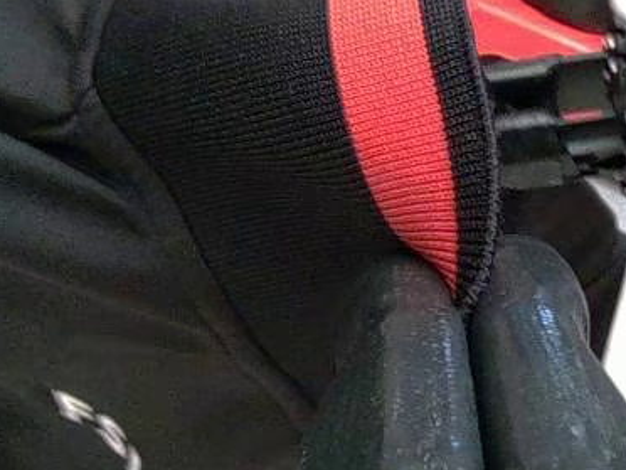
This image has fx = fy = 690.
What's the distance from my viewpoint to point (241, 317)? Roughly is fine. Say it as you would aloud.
One hundred thirty-six millimetres
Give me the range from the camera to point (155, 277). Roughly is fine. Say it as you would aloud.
One hundred forty-one millimetres
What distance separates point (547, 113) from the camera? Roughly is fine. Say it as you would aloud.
Two hundred six millimetres
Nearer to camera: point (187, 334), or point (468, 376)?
Point (468, 376)
